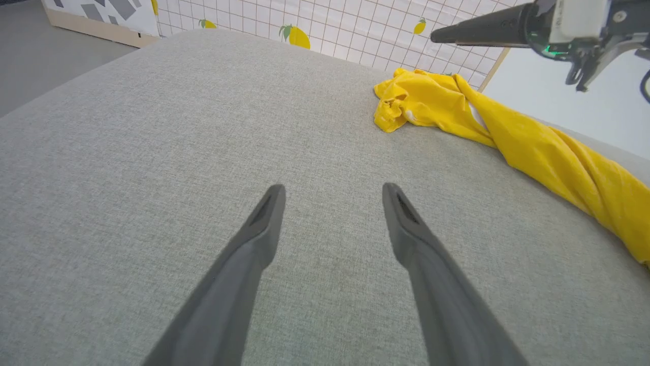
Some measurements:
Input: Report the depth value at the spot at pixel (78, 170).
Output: ~17.2 cm
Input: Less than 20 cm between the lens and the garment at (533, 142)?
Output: no
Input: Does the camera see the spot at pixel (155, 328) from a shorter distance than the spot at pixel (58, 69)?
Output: yes
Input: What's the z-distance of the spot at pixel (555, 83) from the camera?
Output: ~93.9 cm
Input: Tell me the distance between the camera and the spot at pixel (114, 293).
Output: ~13.1 cm
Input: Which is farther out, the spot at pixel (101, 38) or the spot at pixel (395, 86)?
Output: the spot at pixel (101, 38)
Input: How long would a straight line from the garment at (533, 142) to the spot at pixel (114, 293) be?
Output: ~36.0 cm
